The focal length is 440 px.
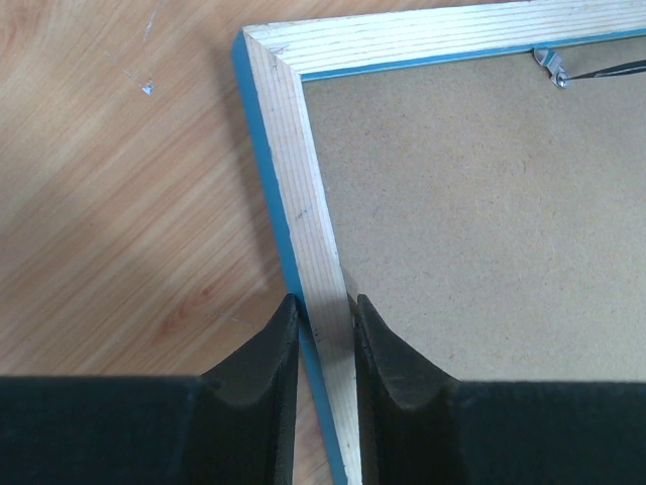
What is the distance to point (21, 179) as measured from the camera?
0.124 meters

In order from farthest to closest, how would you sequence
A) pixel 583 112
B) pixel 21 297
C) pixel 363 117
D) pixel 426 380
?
pixel 583 112 → pixel 363 117 → pixel 21 297 → pixel 426 380

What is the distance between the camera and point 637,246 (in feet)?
0.637

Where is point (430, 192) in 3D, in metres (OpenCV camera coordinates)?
(0.039, -0.018, 0.159)

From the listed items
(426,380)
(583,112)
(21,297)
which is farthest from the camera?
(583,112)

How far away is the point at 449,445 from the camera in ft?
0.112

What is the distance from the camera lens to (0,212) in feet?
0.403

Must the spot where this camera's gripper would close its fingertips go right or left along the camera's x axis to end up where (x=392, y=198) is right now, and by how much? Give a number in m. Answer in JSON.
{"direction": "right", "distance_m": 0.022}

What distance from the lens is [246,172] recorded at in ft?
0.476

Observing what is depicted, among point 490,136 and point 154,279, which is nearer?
point 154,279

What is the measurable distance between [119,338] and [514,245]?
14.7 cm

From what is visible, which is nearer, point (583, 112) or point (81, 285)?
point (81, 285)

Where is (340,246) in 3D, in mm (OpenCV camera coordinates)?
(6, 1, 150)

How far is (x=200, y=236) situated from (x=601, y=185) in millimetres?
167

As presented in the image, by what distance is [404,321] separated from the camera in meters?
0.159

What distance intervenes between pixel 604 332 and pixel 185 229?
0.603ft

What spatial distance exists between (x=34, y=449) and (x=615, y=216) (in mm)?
219

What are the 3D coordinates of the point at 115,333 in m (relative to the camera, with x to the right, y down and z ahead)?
(-0.064, 0.028, 0.135)

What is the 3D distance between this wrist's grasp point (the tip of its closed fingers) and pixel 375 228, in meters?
0.030

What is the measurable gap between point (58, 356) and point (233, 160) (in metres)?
0.080

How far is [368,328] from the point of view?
0.111 metres

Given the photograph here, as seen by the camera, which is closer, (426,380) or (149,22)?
(426,380)

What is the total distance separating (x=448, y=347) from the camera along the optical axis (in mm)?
166

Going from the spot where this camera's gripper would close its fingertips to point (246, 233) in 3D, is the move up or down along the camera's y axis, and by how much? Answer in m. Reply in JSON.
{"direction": "up", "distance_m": 0.023}

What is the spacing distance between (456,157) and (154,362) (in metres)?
0.127

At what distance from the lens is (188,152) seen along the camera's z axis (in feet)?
0.454

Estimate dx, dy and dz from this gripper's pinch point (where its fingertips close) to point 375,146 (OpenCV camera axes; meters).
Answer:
(0.016, -0.053, 0.002)
